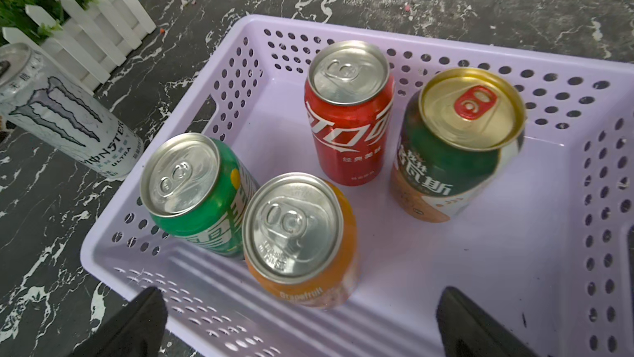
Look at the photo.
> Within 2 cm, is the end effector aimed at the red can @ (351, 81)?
no
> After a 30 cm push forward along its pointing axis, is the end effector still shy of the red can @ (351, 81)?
no
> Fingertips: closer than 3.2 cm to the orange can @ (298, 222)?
no
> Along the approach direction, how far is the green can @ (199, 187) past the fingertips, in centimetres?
7.8 cm.
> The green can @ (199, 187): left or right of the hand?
Looks like left.
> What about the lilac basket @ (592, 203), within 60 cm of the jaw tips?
yes
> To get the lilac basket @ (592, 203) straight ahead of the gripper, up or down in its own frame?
Move down.
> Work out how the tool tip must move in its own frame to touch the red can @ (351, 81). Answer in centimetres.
Move 3.2 cm right, 3.9 cm up and 12.2 cm forward.
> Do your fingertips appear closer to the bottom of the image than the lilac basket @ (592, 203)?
Yes.
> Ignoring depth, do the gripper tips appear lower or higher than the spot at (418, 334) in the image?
The gripper tips are higher in the image.
